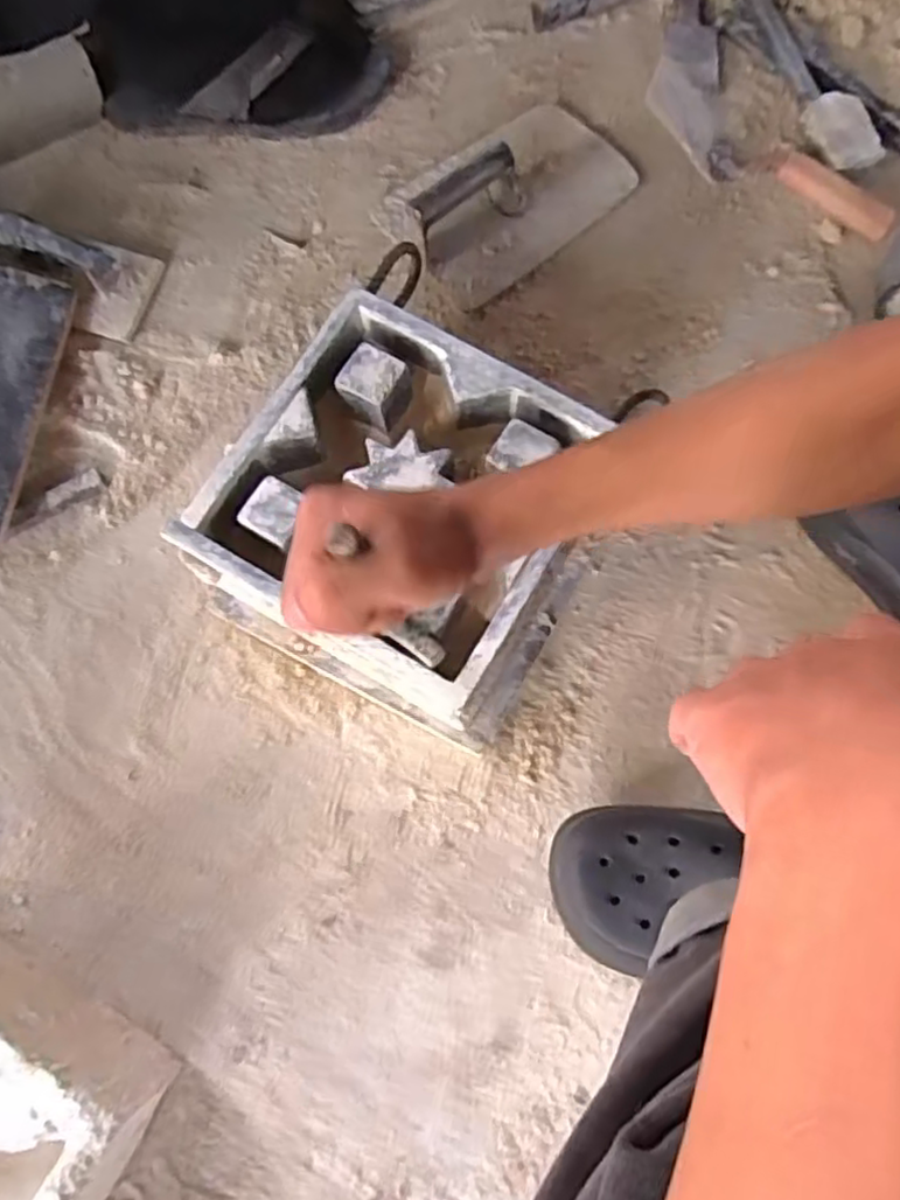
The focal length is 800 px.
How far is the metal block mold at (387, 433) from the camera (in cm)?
59.6
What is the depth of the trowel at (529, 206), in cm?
71.0
